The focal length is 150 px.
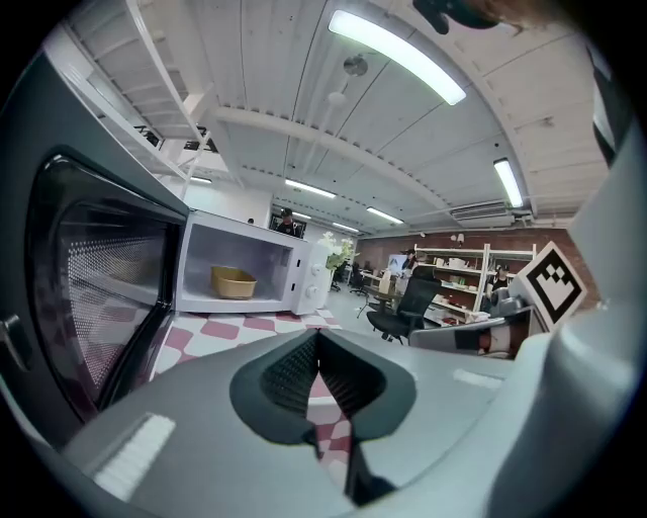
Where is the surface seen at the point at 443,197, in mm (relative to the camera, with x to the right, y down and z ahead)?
(2791, -1326, 2774)

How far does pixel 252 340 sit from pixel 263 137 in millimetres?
3295

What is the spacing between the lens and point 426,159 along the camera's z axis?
1.951m

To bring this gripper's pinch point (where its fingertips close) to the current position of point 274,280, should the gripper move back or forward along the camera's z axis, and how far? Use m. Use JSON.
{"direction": "forward", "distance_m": 0.395}

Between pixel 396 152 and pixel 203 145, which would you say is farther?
pixel 396 152

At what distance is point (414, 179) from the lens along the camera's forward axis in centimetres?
256.3

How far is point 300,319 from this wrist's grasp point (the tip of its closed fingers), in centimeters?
40.6

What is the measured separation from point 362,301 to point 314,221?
3014mm

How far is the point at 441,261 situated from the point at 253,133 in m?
4.999

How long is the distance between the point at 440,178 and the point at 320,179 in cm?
267.4

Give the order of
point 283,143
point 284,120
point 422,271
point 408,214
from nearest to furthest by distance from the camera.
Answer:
point 422,271 → point 284,120 → point 283,143 → point 408,214

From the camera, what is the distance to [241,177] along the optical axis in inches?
154.67

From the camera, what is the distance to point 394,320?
1537mm

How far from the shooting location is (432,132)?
1.412 meters

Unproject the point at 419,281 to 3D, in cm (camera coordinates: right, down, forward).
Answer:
(117.3, 30.2, 160.8)

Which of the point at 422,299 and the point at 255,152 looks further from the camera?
the point at 255,152

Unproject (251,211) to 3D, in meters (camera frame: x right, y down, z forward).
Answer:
(-2.052, -1.329, 4.245)

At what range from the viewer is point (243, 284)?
0.381m

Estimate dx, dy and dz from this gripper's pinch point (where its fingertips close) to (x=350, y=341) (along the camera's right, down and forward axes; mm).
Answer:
(10, -3, -27)

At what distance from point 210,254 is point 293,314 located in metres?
0.361

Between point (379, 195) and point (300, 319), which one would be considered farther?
point (379, 195)

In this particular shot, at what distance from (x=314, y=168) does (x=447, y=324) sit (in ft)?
14.710

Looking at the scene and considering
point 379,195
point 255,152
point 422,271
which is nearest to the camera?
point 422,271

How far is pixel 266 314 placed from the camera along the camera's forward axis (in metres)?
0.446

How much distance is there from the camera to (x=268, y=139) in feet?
7.828

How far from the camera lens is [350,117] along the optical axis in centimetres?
165.0

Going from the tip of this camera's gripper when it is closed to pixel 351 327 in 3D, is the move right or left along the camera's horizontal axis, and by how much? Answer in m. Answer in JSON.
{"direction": "right", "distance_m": 0.490}
